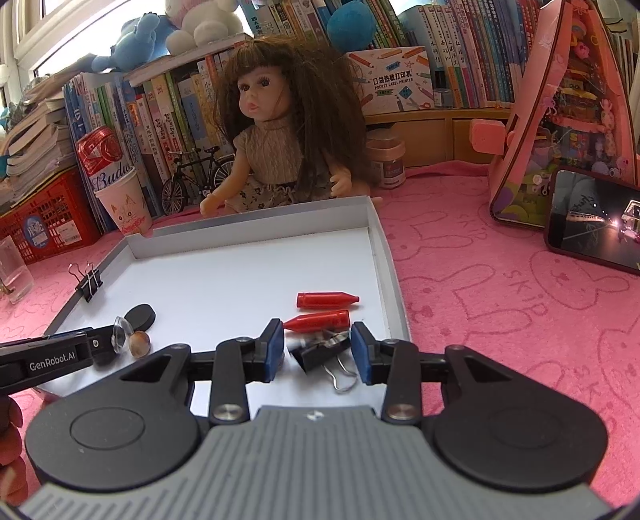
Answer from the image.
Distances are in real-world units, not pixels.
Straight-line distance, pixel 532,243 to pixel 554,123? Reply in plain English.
The estimated distance from pixel 554,123 to pixel 532,243 is 4.7 inches.
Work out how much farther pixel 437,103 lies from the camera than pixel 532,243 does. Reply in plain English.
From the viewpoint, pixel 437,103 is farther than pixel 532,243 by approximately 5.4 inches.
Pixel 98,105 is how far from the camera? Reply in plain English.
Measured from the camera, pixel 98,105 is 14.0 inches away.
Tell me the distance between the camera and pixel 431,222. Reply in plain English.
Measured from the camera, pixel 431,222 is 11.6 inches away.
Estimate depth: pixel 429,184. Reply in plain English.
The estimated depth of pixel 429,184 from the camera is 14.7 inches.
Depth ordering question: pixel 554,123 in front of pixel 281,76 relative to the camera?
Yes
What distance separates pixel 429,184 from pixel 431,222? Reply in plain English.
A string stretched from pixel 429,184 to pixel 431,222 would measure 4.1 inches.
